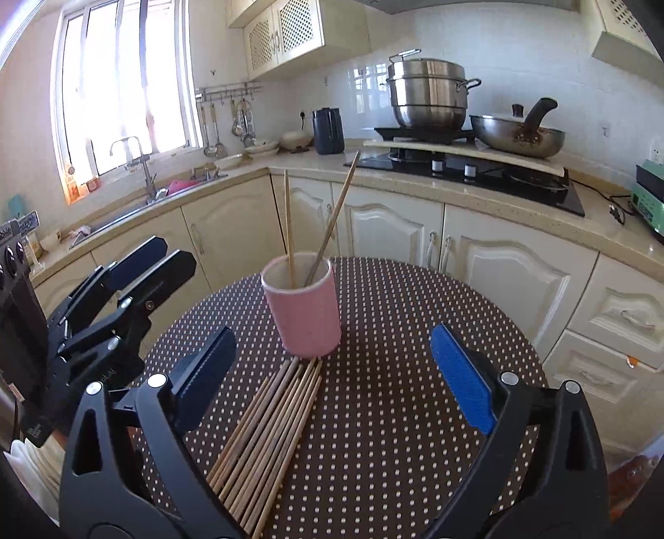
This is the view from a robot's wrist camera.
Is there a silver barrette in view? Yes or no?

no

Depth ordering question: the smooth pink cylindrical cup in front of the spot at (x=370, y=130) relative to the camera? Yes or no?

yes

